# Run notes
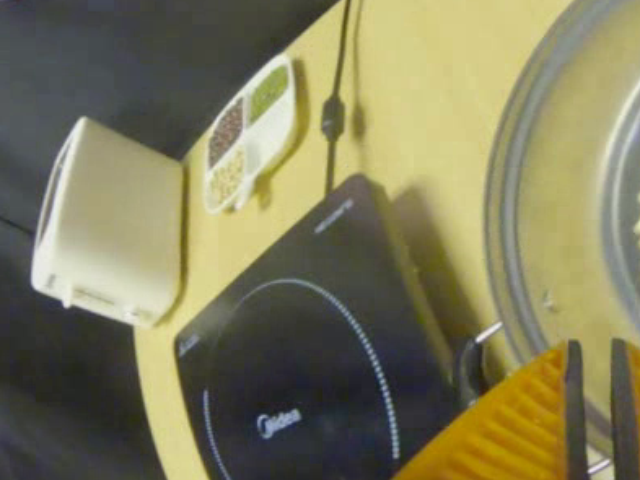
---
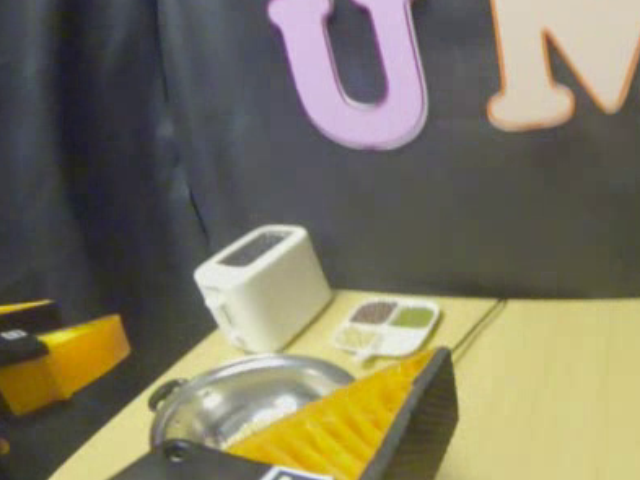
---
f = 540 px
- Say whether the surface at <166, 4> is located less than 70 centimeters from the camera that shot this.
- No.
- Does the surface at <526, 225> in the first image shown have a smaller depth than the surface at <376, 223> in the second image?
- Yes.
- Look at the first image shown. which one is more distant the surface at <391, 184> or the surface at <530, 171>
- The surface at <391, 184>.
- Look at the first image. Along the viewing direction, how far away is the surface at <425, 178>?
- 34.6 centimeters.
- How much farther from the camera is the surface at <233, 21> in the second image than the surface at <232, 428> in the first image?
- 50.8 centimeters.
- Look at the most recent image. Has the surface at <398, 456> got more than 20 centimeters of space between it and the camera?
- No.
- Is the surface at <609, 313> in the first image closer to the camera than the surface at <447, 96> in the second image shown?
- Yes.
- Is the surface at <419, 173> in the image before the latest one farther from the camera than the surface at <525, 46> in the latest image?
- No.
